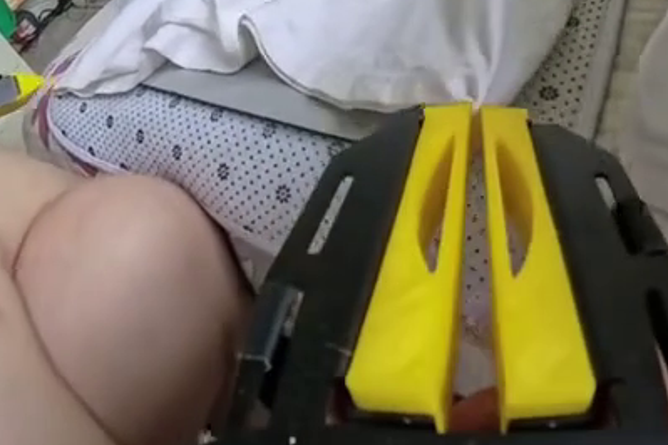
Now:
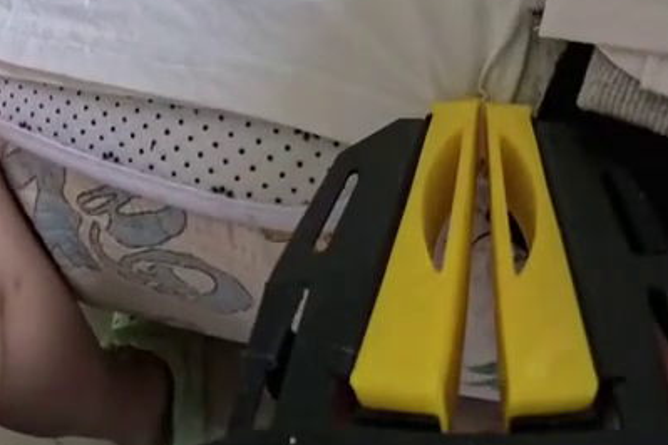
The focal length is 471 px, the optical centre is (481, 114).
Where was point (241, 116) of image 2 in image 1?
hidden
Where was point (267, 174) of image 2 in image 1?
hidden
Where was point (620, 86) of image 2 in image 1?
hidden
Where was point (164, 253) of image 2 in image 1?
hidden
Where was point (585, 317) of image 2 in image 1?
on the gripper
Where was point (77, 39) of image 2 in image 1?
[278, 172]
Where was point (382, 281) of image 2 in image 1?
on the gripper
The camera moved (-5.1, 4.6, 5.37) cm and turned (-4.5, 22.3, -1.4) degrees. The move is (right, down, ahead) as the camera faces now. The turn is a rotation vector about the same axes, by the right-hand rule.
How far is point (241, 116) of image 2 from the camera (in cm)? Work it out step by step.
Same point in image 1: hidden, so can't triangulate
Depth ≈ 17.3 cm
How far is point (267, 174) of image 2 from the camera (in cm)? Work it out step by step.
Same point in image 1: hidden, so can't triangulate
Depth ≈ 17.5 cm
